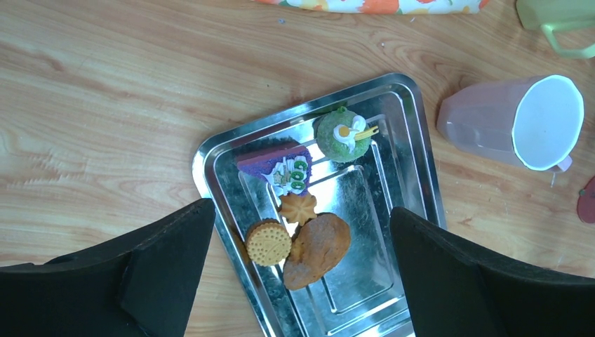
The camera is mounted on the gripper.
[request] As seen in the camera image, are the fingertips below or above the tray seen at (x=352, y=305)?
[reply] Above.
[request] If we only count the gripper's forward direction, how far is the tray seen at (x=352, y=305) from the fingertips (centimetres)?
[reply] 3.6 cm.
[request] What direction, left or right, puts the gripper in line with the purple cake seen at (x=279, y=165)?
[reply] Left.
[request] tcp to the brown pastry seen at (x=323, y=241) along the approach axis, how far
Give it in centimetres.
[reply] 7.0 cm.
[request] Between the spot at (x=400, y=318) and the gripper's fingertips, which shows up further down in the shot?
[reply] The spot at (x=400, y=318).
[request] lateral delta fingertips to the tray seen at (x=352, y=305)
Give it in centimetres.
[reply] Right by 6.3 cm.
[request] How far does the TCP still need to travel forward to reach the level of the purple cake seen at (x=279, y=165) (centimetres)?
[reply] 10.3 cm.
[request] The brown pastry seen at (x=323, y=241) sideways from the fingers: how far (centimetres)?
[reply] Right by 2.1 cm.
